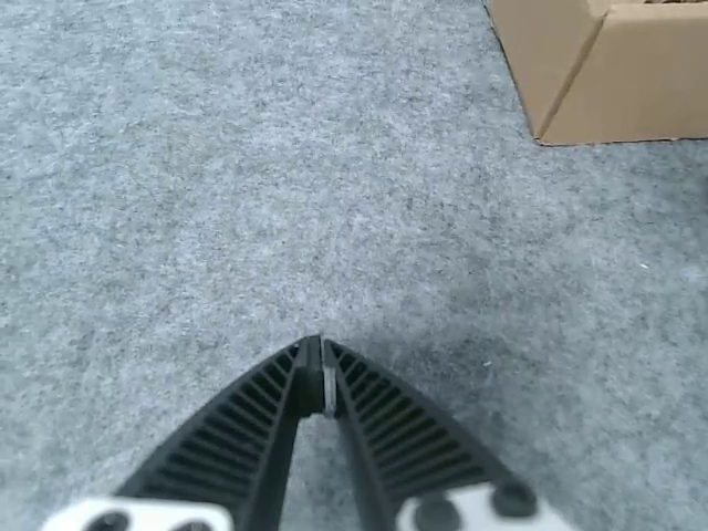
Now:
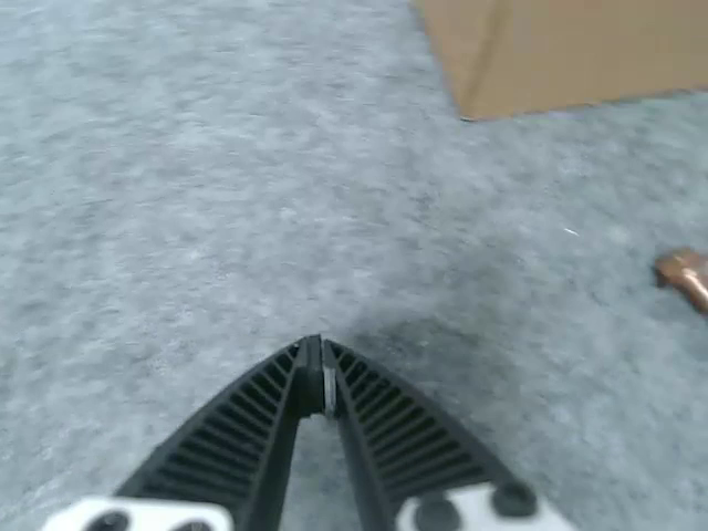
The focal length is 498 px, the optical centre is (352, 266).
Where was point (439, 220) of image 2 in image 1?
[508, 241]
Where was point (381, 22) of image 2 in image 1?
[459, 40]
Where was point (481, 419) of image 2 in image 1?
[541, 449]
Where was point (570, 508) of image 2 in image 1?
out of view
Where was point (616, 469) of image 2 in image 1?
[676, 515]
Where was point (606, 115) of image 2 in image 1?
[684, 152]
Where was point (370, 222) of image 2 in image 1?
[437, 236]
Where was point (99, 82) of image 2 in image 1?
[182, 75]
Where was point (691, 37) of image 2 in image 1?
out of view
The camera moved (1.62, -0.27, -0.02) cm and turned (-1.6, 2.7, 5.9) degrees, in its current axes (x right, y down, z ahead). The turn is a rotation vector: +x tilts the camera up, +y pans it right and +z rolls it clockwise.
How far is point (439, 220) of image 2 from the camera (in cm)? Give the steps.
In image 1: (508, 241)
Lens distortion: small
Without the rotation = (508, 241) rotated by (1.6, -2.7, -5.9) degrees = (479, 213)
Disparity in x = 479 − 439 = 40 px
Pixels from centre = 479 − 352 = 127 px
Depth = (focal length × move right − pixels from centre × move ahead) / disparity = (498 × 1.62 − 127 × (-0.02)) / 40 = (806.76 − (-2.54)) / 40 = 809.3 / 40 = 20.2 cm
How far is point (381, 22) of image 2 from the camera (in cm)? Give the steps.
In image 1: (459, 40)
Lens distortion: small
Without the rotation = (459, 40) rotated by (1.6, -2.7, -5.9) degrees = (411, 16)
Disparity in x = 411 − 381 = 30 px
Pixels from centre = 411 − 352 = 59 px
Depth = (focal length × move right − pixels from centre × move ahead) / disparity = (498 × 1.62 − 59 × (-0.02)) / 30 = (806.76 − (-1.18)) / 30 = 807.94 / 30 = 26.9 cm
